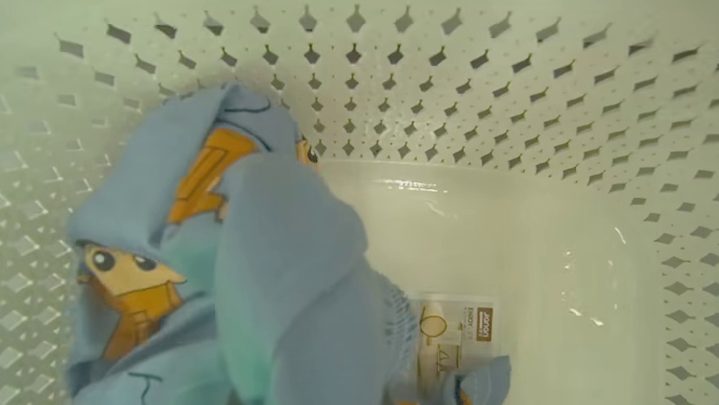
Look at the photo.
**Question:** From where the camera stands, is point (153,211) or point (660,395) closer?
(a) point (153,211) (b) point (660,395)
**Answer:** a

**Question:** Distance from the label sticker @ (456,333) to point (153,211)?
(a) 150 mm (b) 89 mm
**Answer:** a

**Question:** Give me the range from the camera to point (441,235).
(a) 203 mm (b) 106 mm (c) 387 mm
**Answer:** a

**Question:** What's the depth of the label sticker @ (456,333) in this frame?
(a) 469 mm (b) 307 mm (c) 200 mm (d) 131 mm
**Answer:** c

**Question:** Give the depth of point (444,345) relative to the camera.
(a) 137 mm (b) 418 mm (c) 289 mm (d) 199 mm
**Answer:** d

